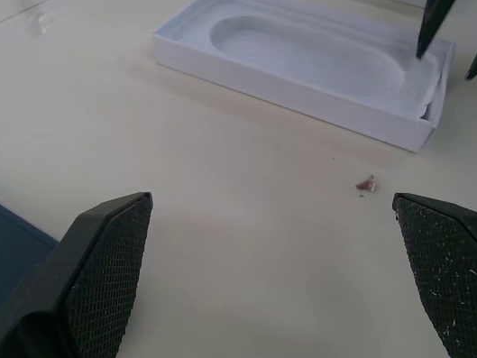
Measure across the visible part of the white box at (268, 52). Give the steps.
Physical size ≈ 18.2 cm
Opposite edges: (163, 24), (444, 100)
Apparent size = √((444 - 163)² + (100 - 24)²) = 291 px
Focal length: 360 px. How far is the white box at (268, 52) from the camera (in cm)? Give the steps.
Depth = focal length × physical size / apparent size = 360 × 18.2 / 291 = 22.5 cm
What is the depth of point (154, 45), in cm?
23.1
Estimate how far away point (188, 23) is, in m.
0.253
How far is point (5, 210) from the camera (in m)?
0.151
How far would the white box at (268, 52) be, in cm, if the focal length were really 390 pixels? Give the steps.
Depth = focal length × physical size / apparent size = 390 × 18.2 / 291 = 24.4 cm
